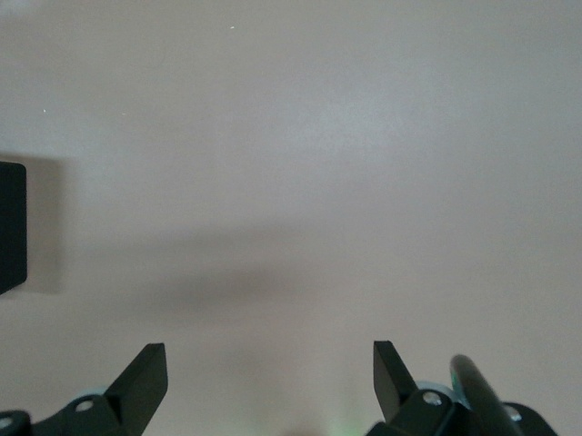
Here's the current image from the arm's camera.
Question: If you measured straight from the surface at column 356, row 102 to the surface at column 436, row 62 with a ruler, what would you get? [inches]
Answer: ~5.8in

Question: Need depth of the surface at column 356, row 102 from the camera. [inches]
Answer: ~23.6in

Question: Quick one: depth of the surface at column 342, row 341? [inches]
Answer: ~26.0in

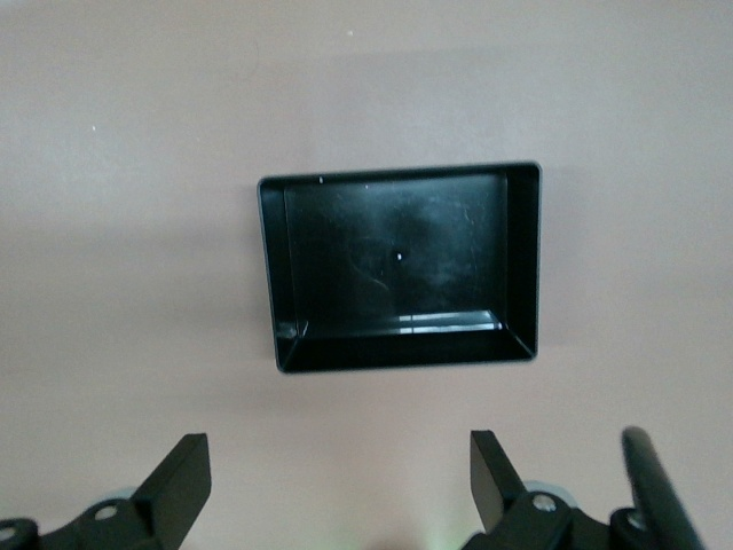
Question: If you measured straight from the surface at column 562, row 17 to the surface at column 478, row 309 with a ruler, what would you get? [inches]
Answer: ~15.2in

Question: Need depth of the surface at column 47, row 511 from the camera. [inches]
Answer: ~28.5in

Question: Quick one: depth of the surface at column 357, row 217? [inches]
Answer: ~23.8in

